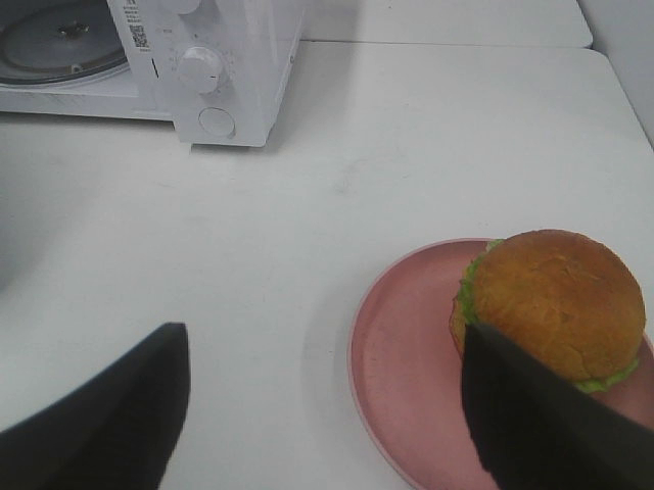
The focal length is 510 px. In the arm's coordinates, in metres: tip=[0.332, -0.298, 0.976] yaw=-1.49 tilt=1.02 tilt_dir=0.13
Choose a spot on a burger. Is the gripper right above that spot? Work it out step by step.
Burger: at (557, 307)
Where the gripper would land: below the picture
Error right in the picture ≈ 0.127 m
Error up in the picture ≈ 0.095 m
Picture right, in the arm's axes = (cos(yaw), sin(yaw)) = (cos(-1.49), sin(-1.49)) = (0.081, -0.997)
Picture up, in the arm's axes = (-sin(yaw), cos(yaw)) = (0.997, 0.081)
Move = error right × picture right + error up × picture up = 0.127 × (0.081, -0.997) + 0.095 × (0.997, 0.081) = (0.105, -0.119) m
New position = tip + move = (0.332, -0.298) + (0.105, -0.119) = (0.437, -0.417) m
Length of the move = √(0.105² + (-0.119)²) = 0.159 m
Lined up (within 0.02 m)? 0.159 ≥ 0.02, so no
